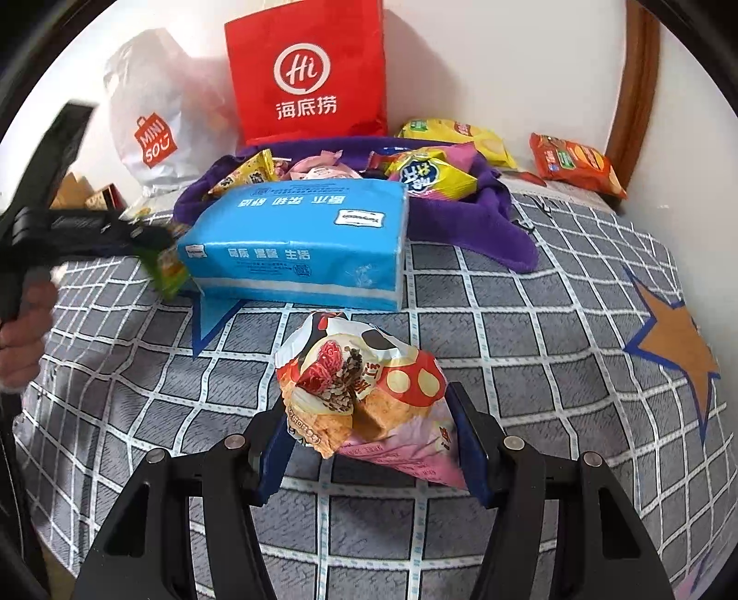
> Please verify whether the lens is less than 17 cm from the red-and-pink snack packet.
Yep
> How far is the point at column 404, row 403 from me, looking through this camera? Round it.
8 cm
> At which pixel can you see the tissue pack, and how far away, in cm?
column 300, row 244, 15 cm
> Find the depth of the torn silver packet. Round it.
I don't see any torn silver packet in this image.
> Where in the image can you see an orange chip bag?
column 576, row 164
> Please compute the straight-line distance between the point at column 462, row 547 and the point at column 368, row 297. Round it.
15 cm
